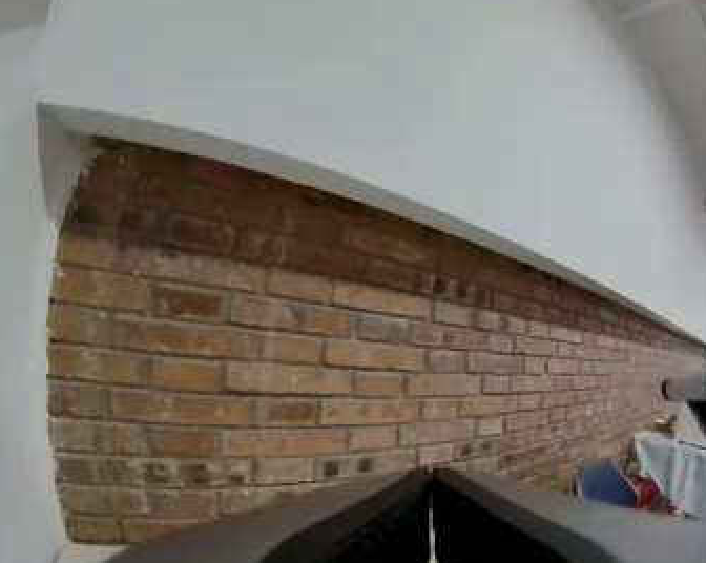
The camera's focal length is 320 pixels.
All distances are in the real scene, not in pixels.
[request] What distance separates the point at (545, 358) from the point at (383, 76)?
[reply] Approximately 89.0 cm
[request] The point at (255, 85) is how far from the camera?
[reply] Approximately 42.2 cm
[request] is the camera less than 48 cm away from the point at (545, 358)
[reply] Nope
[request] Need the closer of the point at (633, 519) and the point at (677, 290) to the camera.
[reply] The point at (633, 519)
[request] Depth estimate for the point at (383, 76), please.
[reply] Approximately 50.4 cm
